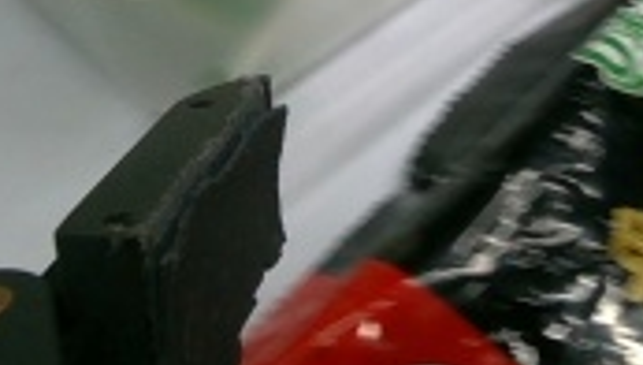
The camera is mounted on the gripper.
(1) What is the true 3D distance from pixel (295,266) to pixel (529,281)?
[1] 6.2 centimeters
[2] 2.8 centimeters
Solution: [1]
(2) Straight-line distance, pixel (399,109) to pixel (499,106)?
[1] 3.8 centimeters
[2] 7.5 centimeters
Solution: [1]
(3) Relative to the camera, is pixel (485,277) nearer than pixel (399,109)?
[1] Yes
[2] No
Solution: [1]
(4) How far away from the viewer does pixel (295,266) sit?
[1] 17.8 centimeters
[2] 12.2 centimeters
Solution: [1]
